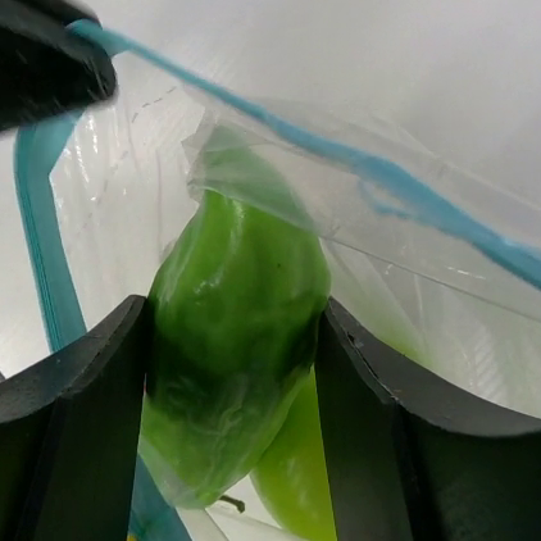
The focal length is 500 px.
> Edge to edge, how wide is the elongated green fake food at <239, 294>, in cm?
4.0 centimeters
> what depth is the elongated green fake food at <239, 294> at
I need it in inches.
4.6 inches
